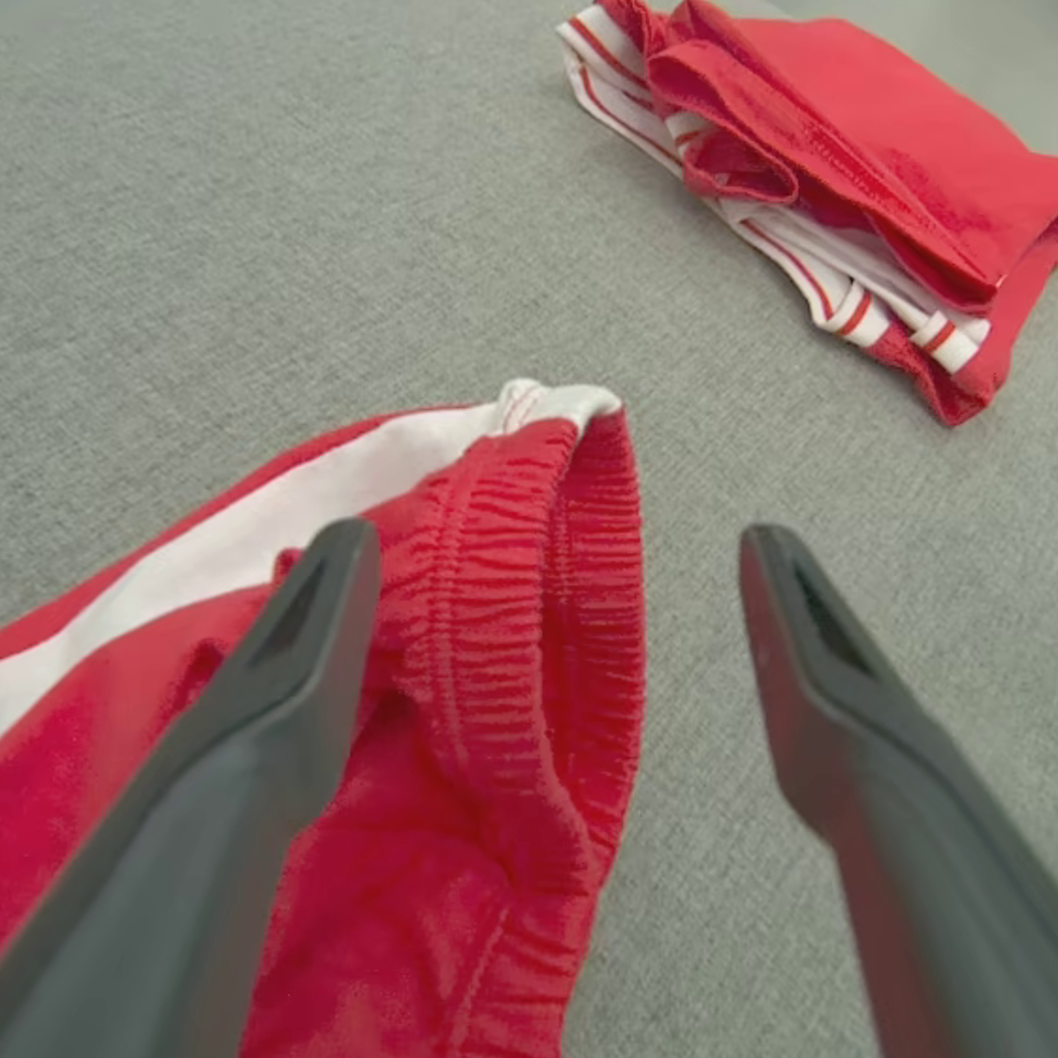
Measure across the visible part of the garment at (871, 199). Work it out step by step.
True size ~ 20.4 cm
Edge pixels: (579, 14), (1032, 302)
Size in the image = sqrt((1032 - 579)**2 + (302 - 14)**2) = 537 px
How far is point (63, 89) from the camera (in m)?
0.266
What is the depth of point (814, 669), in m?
0.083
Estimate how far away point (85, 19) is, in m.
0.292
